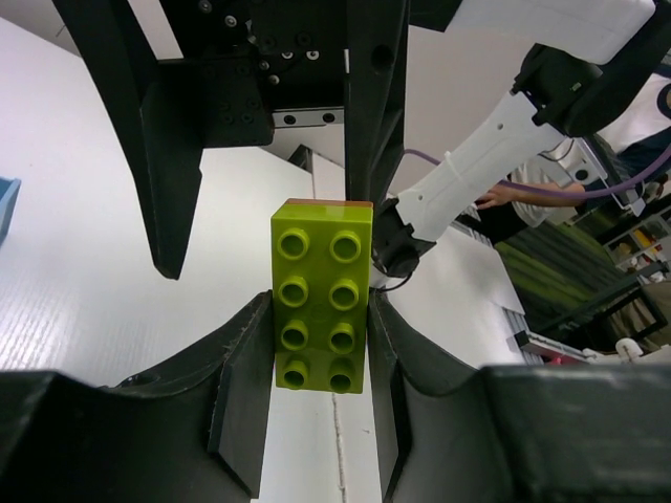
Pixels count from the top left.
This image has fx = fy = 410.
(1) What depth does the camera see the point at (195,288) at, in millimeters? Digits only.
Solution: 470
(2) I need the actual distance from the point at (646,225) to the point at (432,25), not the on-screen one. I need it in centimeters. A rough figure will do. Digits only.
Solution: 530
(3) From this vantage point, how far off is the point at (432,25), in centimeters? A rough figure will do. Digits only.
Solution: 25
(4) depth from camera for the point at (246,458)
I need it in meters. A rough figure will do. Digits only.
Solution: 0.10
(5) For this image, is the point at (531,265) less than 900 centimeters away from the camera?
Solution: Yes
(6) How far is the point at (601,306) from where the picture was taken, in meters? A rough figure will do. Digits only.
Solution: 2.59
